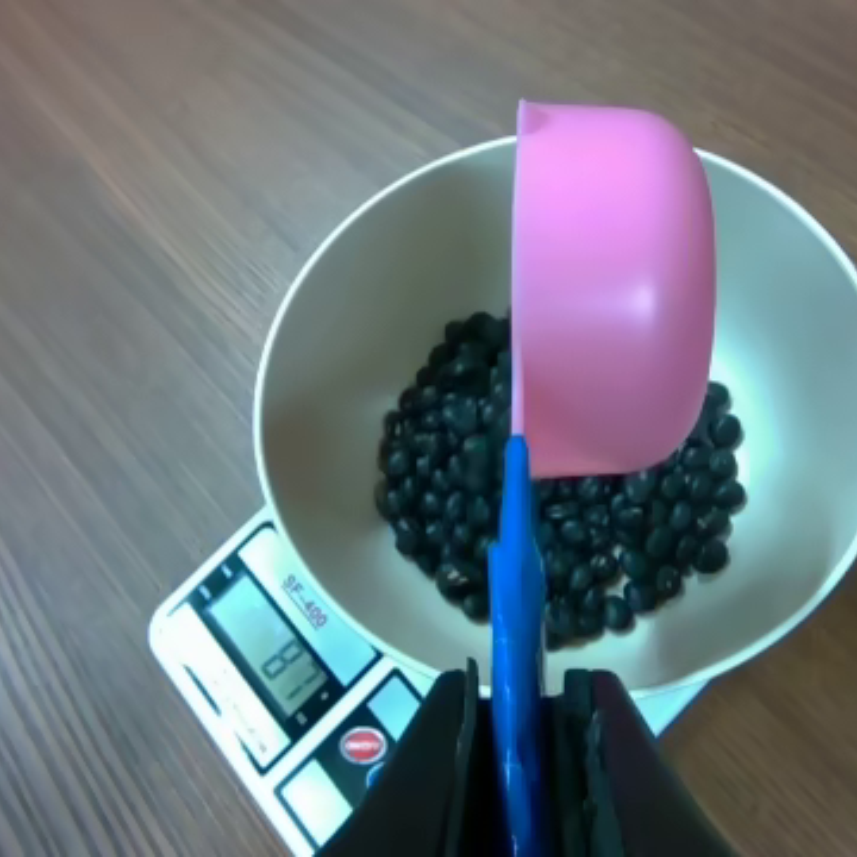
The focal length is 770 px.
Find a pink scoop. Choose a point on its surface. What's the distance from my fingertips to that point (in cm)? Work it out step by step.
Where the fingertips would meet: pixel (530, 710), depth ≈ 9.5 cm
Pink scoop: pixel (579, 222), depth ≈ 12.7 cm
Forward = object depth − fingertip depth = 12.7 − 9.5 = 3.2 cm
Right of the fingertips ≈ 0.8 cm
Down from the fingertips ≈ -6.8 cm
Straight-line distance = √(forward² + right² + down²) = √(3.2² + 0.8² + (-6.8)²) = 7.6 cm
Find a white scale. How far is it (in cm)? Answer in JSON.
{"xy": [298, 698], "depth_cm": 25.6}
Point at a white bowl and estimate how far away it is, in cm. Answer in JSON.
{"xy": [405, 272], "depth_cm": 25.1}
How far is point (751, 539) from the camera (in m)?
0.238
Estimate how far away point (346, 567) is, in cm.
21.0
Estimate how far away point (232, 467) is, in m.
0.314
